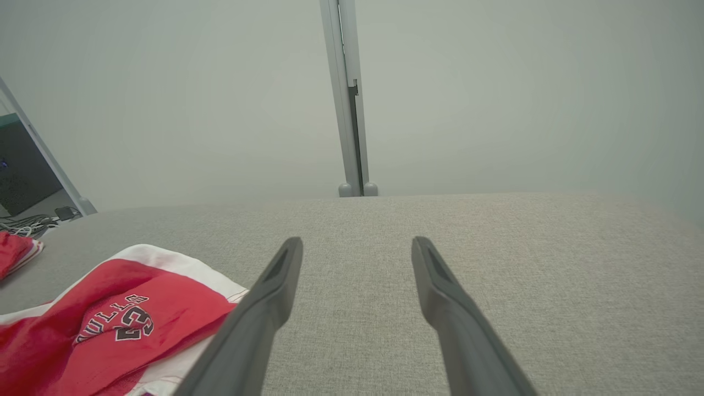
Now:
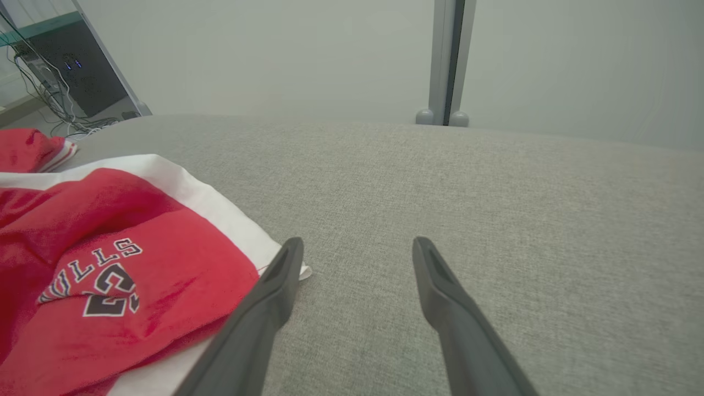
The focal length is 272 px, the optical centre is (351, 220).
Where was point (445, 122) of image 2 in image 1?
[360, 191]
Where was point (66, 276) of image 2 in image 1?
[97, 321]
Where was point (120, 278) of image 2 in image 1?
[138, 314]
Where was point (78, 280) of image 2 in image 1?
[108, 321]
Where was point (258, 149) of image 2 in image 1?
[213, 228]
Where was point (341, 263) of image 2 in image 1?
hidden
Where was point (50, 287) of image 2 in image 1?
[86, 330]
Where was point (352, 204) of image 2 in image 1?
hidden
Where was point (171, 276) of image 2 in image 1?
[171, 309]
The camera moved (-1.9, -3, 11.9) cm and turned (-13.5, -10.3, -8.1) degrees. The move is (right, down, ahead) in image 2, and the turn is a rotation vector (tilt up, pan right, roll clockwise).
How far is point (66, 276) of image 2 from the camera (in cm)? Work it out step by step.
In image 1: (97, 321)
Lens distortion: too large to triangulate
Estimated depth ≈ 13.8 cm
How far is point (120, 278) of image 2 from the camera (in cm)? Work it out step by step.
In image 1: (138, 314)
Lens distortion: small
Corrected for the turn = (138, 314) rotated by (13.5, 10.3, 8.1) degrees = (209, 217)
Parallax in x = 209 − 120 = 89 px
Pixels from centre = 209 − 351 = -142 px
Depth = (focal length × move right − pixels from centre × move ahead) / parallax = (272 × (-1.9) − (-142) × 11.9) / 89 = (-516.8 − (-1689.8)) / 89 = 1173 / 89 = 13.2 cm
